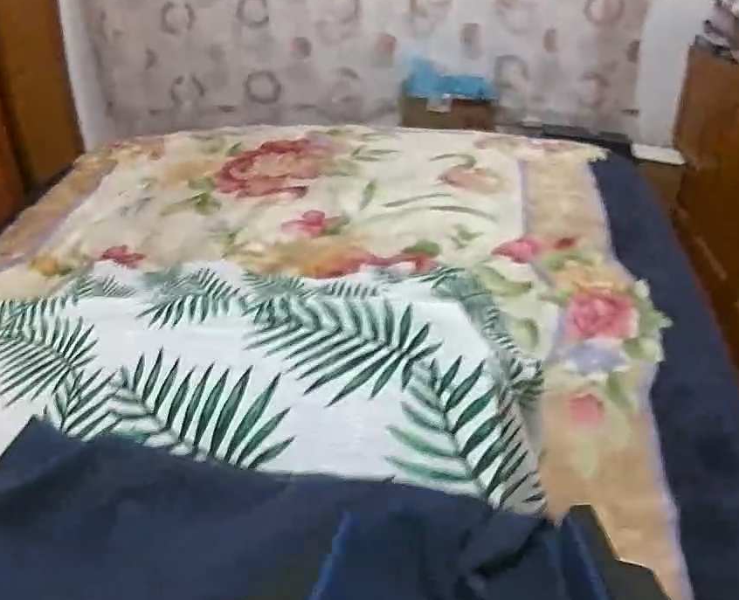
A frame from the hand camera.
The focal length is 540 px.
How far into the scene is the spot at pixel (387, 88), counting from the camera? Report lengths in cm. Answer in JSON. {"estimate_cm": 192.3}
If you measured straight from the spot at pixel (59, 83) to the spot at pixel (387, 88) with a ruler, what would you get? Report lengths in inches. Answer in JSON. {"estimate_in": 55.3}
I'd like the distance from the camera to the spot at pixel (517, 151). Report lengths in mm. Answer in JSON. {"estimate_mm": 1225}
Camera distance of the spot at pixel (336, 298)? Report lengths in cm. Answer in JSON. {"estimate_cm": 31.9}
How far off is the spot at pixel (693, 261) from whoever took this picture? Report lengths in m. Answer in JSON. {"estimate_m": 1.625}
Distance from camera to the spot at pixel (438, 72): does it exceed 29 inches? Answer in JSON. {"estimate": true}
